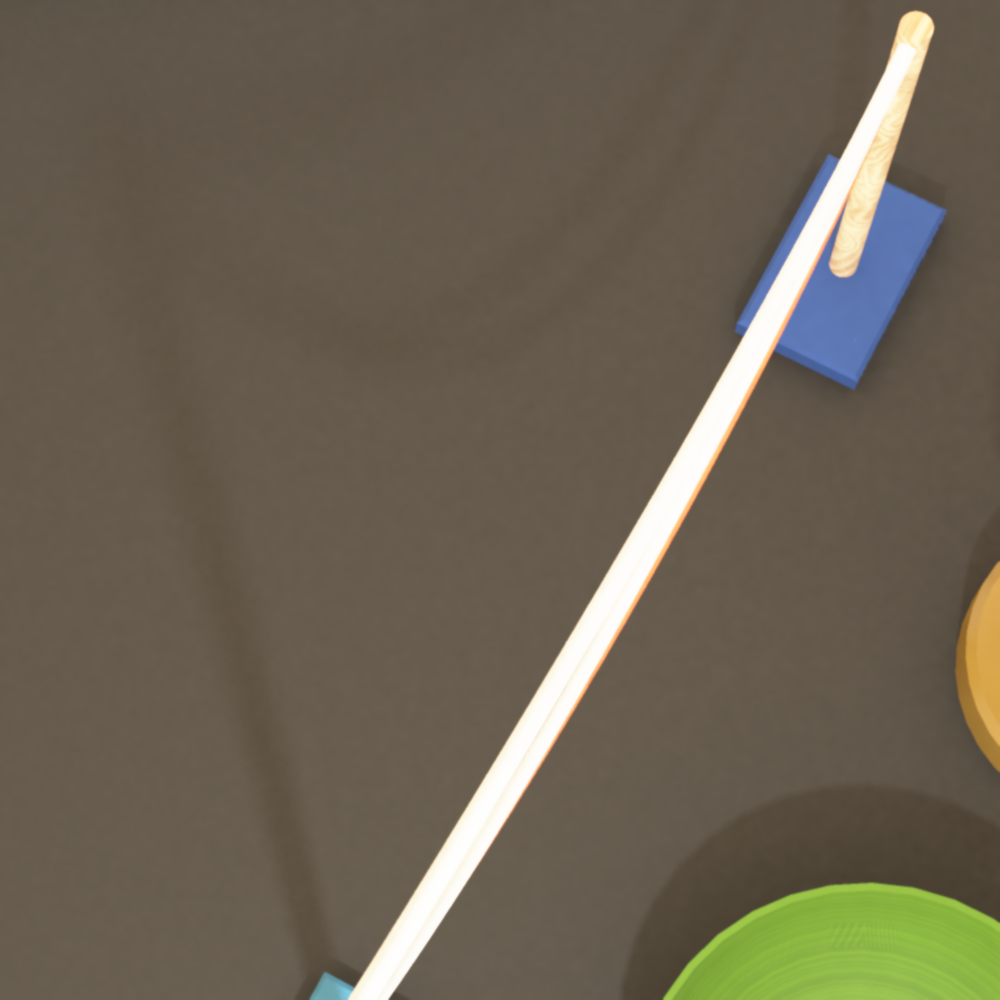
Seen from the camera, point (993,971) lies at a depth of 106.2 centimetres.
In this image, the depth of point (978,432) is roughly 117.0 centimetres.
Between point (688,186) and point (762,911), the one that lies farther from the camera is point (688,186).
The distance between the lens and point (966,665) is 110.5 centimetres.
